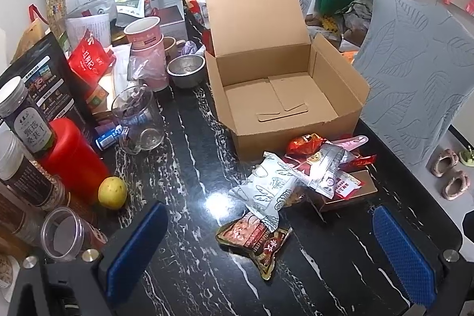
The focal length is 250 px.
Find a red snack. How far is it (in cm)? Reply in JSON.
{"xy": [305, 145], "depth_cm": 38.9}
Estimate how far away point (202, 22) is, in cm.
54.2
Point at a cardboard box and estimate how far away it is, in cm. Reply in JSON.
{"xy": [279, 87], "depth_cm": 57.6}
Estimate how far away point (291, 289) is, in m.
0.30
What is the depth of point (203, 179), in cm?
42.1
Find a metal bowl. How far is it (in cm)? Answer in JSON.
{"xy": [184, 78], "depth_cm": 53.6}
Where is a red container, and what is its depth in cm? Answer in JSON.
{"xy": [72, 160], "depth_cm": 29.7}
